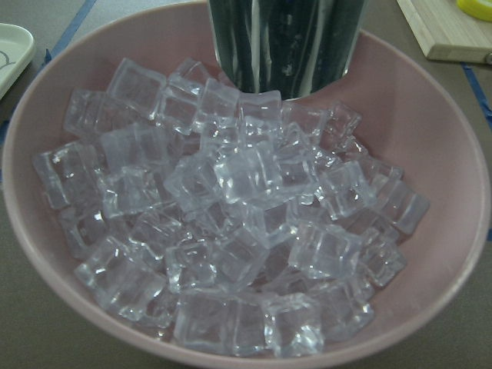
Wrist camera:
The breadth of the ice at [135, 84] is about 2.6 centimeters.
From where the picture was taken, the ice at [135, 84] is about 19.3 centimeters away.
